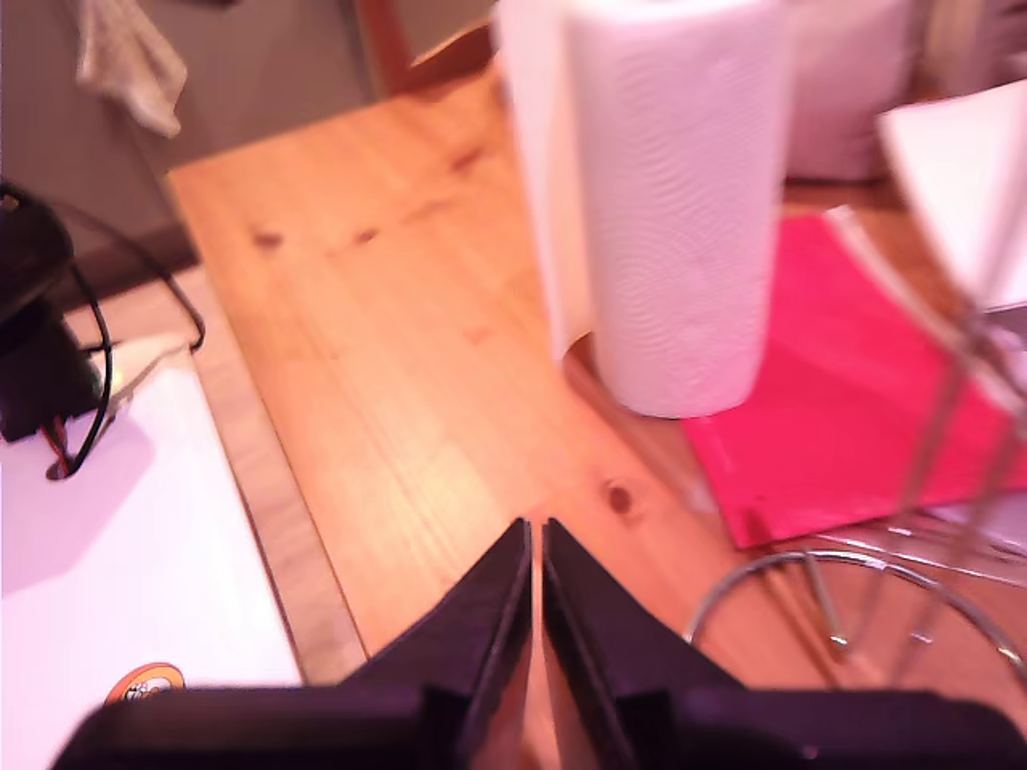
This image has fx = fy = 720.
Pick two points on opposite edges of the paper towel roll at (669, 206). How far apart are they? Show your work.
Physical size ≈ 8.8 cm
Endpoints: (584, 210), (778, 203)
Size in the image = √((778 − 584)² + (210 − 203)²) = 194 px
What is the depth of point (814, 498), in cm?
34.8
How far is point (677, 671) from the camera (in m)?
0.081
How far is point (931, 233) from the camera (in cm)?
41.4
